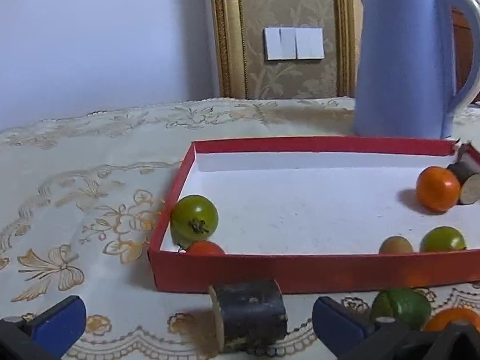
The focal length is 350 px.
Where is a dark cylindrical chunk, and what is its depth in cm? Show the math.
Location: (249, 311)
Edge pixels: (215, 319), (284, 309)
Size in pixels = √((284 - 215)² + (319 - 309)²) = 70 px
True size ≈ 3.4 cm
Depth = focal length × true size / size in pixels = 350 × 3.4 / 70 = 17.0 cm
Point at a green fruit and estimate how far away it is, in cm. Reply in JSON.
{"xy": [444, 238], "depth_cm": 18.5}
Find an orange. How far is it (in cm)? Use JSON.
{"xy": [439, 188], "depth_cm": 24.5}
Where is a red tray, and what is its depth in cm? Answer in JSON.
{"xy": [307, 209], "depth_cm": 28.2}
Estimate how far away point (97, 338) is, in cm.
18.8
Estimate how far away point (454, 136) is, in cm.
42.4
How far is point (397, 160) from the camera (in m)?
0.33
